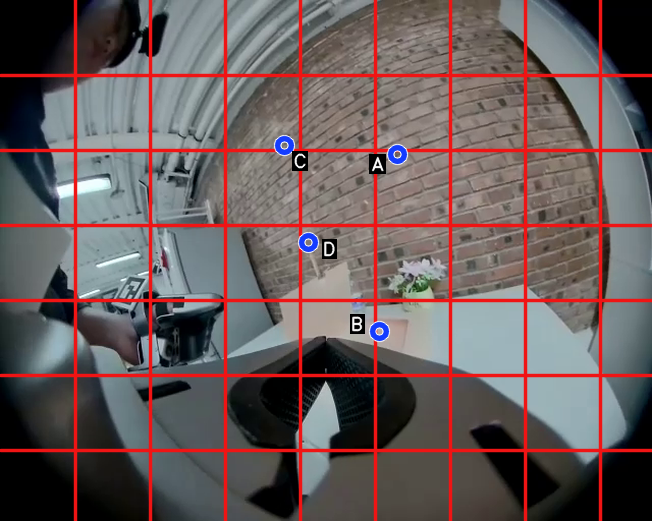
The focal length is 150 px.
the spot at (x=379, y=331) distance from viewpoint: 0.519 meters
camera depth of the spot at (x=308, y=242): 0.872 meters
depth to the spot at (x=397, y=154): 0.517 meters
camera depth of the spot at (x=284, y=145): 0.787 meters
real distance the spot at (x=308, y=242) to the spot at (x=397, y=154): 0.619 meters
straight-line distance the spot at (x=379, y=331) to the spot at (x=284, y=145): 1.107 meters
